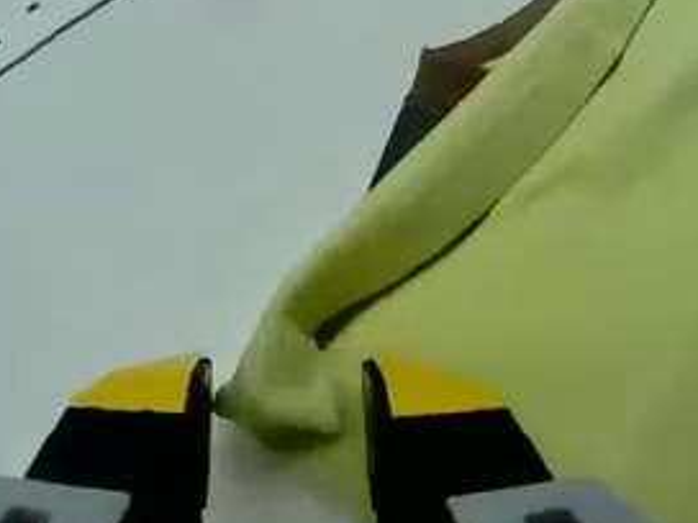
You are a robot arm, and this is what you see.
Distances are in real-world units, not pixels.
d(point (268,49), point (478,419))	16.9 centimetres.
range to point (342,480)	12.6 centimetres.
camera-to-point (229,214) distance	17.0 centimetres.
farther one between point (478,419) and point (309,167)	Point (309,167).
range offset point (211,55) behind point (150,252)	4.5 centimetres.
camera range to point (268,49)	20.7 centimetres.
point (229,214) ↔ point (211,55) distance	8.3 centimetres.
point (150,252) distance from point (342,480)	9.2 centimetres.
